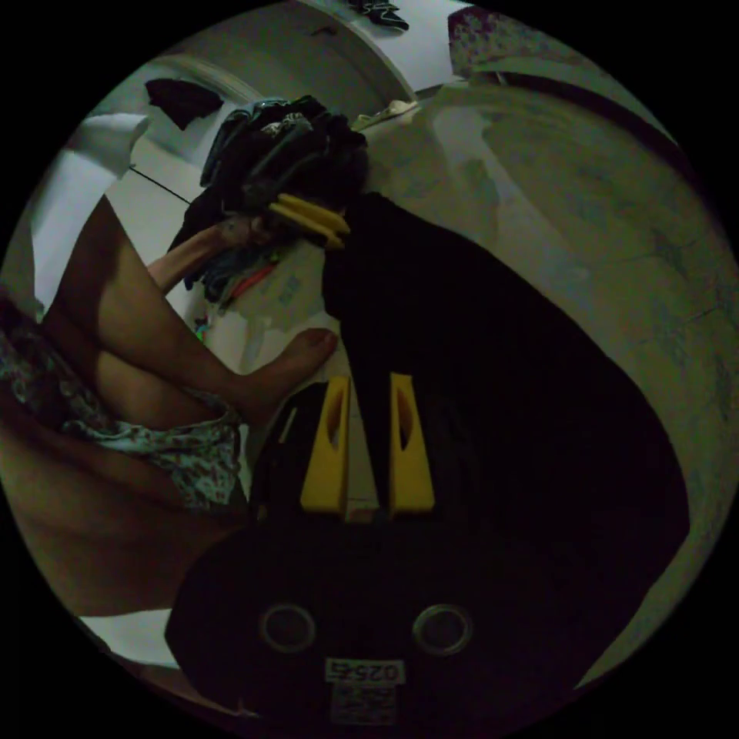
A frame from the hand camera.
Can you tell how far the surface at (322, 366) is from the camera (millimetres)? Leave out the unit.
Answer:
483
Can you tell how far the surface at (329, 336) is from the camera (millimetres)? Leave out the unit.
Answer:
481
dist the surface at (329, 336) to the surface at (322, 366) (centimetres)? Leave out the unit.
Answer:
7.1
